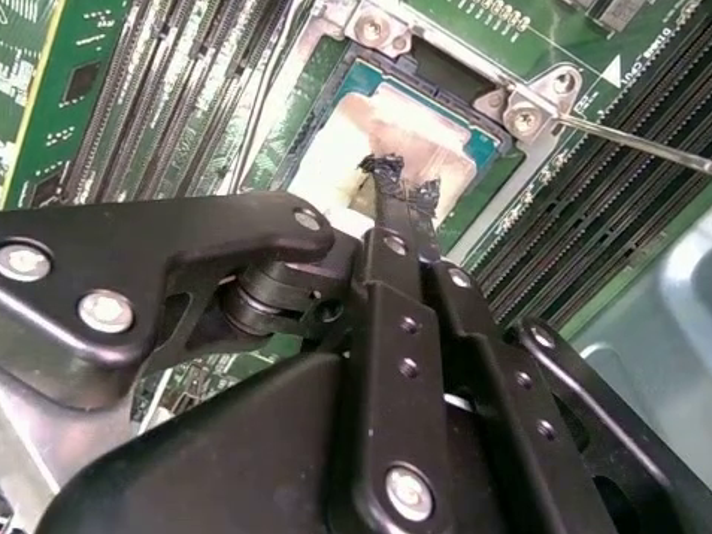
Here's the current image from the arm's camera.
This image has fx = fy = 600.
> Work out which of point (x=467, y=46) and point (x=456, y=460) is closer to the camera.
point (x=456, y=460)
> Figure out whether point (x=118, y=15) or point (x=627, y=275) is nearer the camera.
point (x=118, y=15)
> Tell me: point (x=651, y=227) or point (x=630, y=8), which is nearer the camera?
point (x=630, y=8)
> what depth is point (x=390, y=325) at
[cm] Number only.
9.0
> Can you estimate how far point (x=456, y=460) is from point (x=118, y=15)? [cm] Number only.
12.4
